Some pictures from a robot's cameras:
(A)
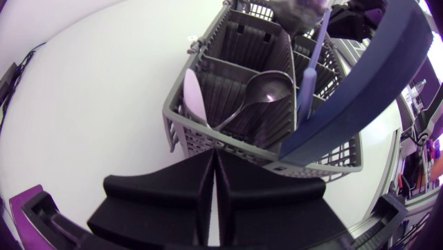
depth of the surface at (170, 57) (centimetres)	26
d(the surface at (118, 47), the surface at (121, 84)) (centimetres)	11
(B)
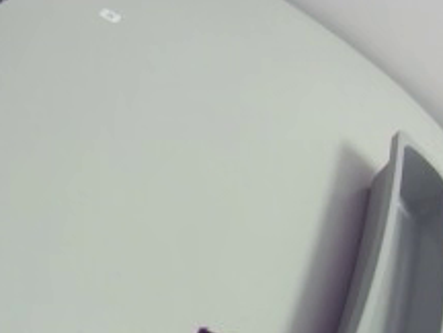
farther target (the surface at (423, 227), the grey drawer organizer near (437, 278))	surface at (423, 227)
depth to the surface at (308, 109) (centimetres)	47
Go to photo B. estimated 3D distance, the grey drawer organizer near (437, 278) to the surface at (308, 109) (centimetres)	21
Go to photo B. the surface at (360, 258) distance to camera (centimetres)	37
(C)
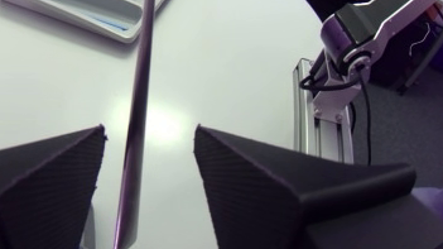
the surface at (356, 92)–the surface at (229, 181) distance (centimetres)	37
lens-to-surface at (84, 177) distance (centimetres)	8
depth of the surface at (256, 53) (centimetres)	50
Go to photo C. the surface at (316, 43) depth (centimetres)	57
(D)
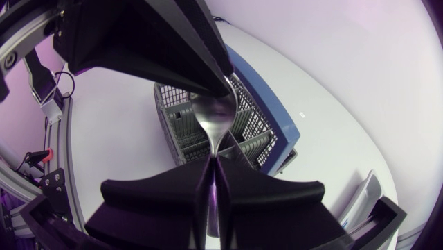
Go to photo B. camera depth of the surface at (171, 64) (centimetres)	40
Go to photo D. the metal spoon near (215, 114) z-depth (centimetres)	10
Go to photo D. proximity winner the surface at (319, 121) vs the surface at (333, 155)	surface at (333, 155)
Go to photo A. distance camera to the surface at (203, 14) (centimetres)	35
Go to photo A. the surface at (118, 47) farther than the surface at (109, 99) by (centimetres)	6
